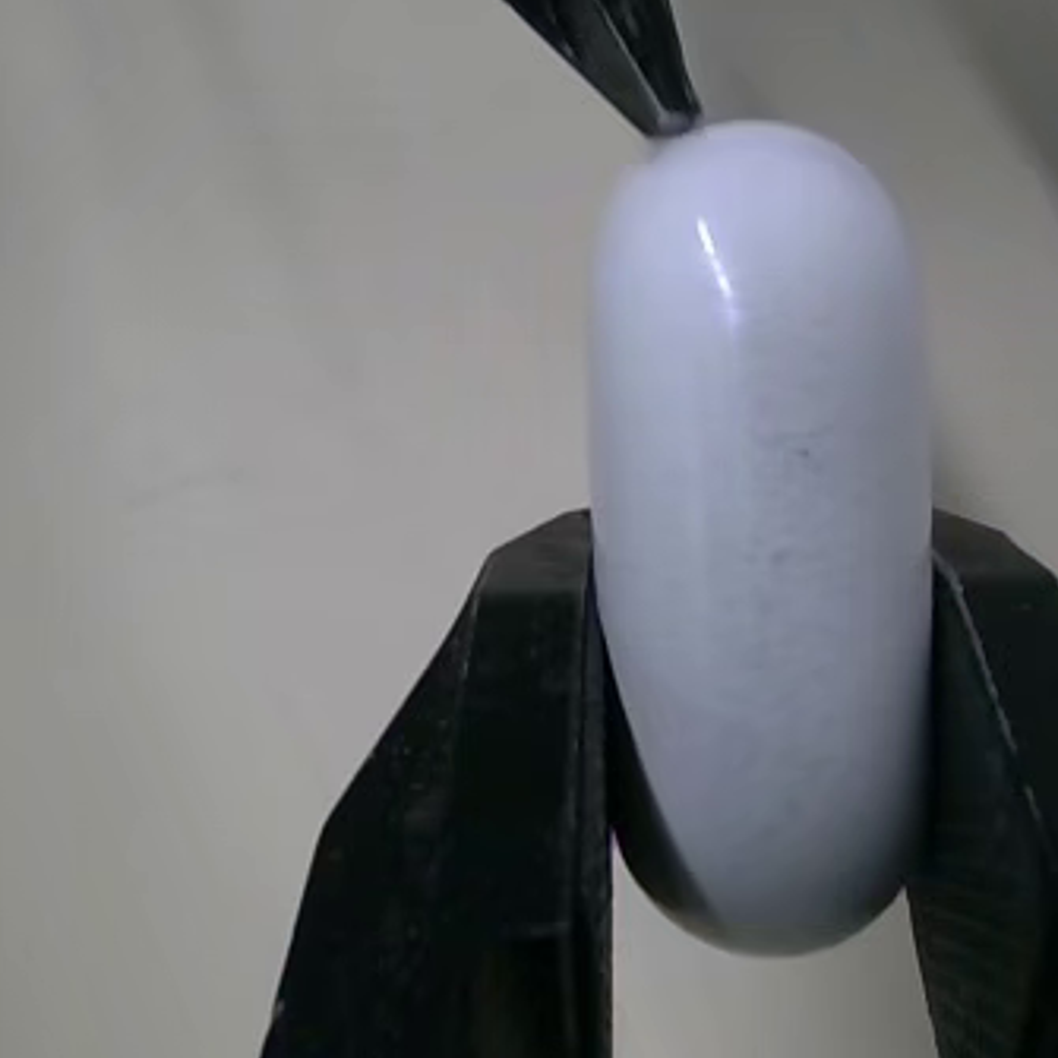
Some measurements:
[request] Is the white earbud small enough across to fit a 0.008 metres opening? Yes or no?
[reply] no
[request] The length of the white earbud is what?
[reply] 0.049 metres
